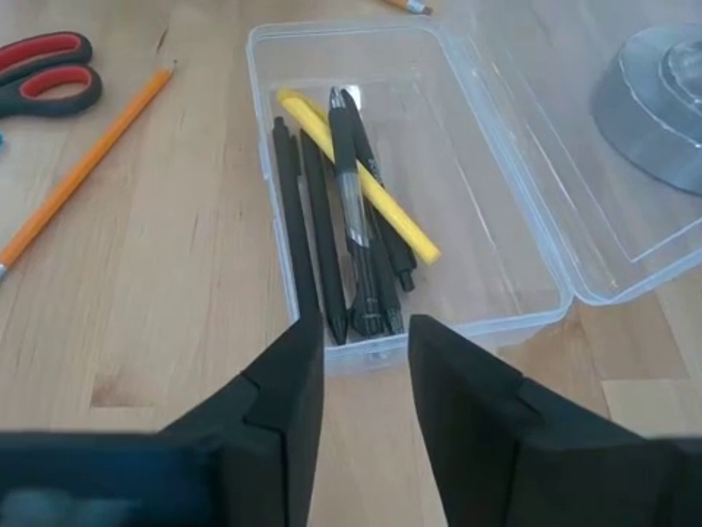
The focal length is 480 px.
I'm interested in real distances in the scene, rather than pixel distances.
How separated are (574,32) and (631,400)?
294 mm

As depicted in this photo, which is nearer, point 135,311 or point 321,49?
point 135,311

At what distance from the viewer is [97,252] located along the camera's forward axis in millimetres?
237

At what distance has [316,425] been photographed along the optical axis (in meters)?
0.089

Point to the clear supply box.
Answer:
(500, 220)

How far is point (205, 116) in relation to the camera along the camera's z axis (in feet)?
0.964

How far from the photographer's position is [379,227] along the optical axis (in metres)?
0.251

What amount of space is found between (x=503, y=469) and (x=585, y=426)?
0.038ft

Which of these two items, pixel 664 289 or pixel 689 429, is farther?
pixel 664 289

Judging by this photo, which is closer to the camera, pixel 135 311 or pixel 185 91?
pixel 135 311

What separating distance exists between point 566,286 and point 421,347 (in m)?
0.175

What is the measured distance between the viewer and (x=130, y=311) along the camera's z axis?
0.223 metres

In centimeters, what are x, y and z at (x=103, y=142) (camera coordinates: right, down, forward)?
(-14.5, -7.0, 26.7)

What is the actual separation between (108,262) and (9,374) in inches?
2.62

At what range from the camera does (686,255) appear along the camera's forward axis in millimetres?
279

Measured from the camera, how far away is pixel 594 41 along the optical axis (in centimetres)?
38.0

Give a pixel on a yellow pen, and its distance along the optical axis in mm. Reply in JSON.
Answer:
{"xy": [397, 218], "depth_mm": 248}

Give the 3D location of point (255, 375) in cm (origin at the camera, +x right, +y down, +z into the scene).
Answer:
(-1.5, 1.8, 7.4)

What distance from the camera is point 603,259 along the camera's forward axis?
10.70 inches
